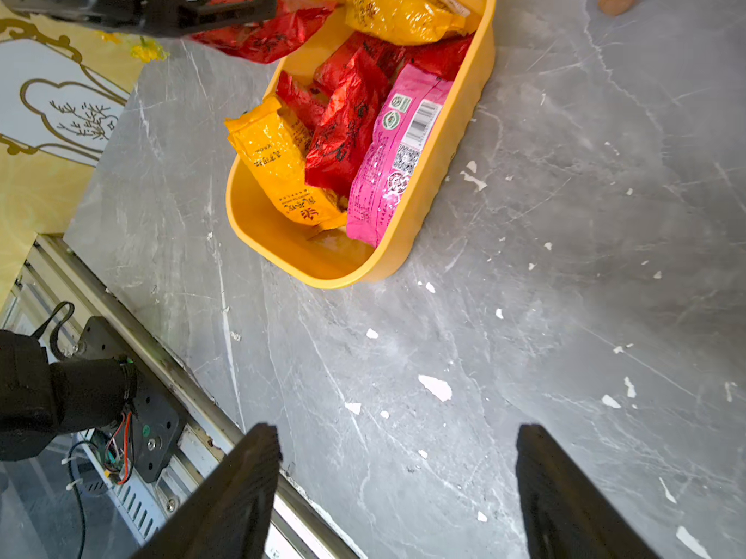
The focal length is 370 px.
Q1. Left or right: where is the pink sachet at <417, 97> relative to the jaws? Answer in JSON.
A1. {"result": "right"}

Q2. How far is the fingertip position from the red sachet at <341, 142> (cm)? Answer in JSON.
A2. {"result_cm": 21}

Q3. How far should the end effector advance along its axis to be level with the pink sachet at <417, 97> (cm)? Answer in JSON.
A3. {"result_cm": 21}

